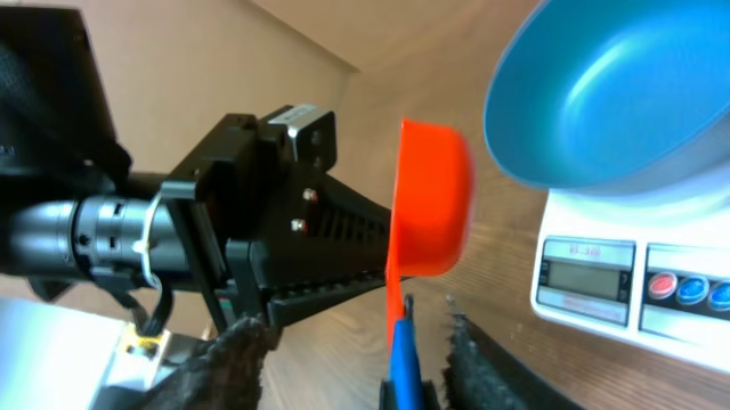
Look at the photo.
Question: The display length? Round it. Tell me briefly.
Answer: around 2 in

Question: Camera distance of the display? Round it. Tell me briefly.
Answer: That's 10 in.

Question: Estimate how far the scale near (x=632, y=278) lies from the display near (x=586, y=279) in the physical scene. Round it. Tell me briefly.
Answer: About 1 in.

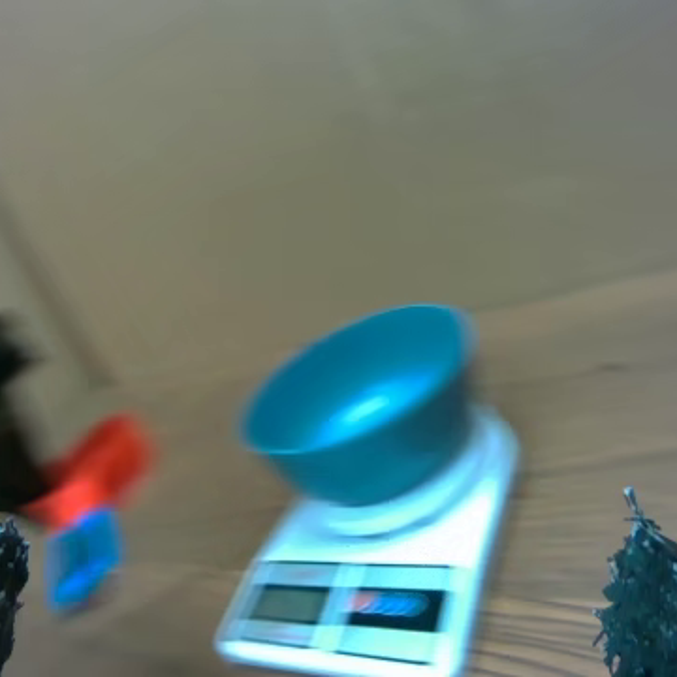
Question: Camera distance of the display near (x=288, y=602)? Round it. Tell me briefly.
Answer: That's 15 in.

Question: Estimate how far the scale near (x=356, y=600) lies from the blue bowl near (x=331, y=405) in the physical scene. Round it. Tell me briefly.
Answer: About 7 in.

